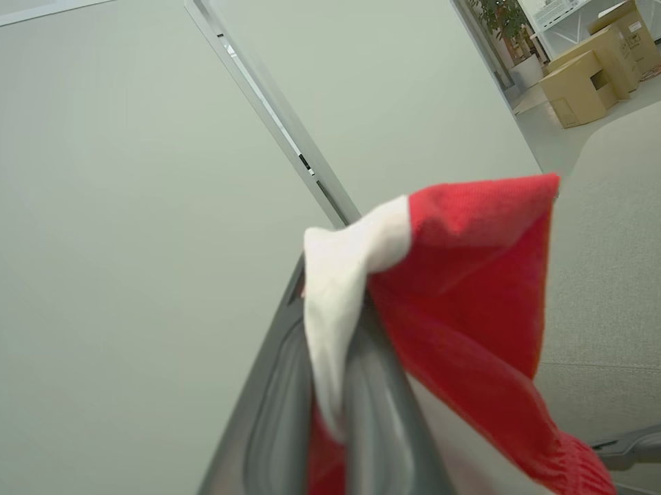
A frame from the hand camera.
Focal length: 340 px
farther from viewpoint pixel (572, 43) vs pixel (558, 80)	Pixel (572, 43)
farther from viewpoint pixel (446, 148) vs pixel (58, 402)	Pixel (446, 148)
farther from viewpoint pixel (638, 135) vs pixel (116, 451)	Pixel (638, 135)
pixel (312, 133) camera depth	30.3 in
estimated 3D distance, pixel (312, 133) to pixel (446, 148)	19.5 in
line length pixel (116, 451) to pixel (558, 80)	117.8 in
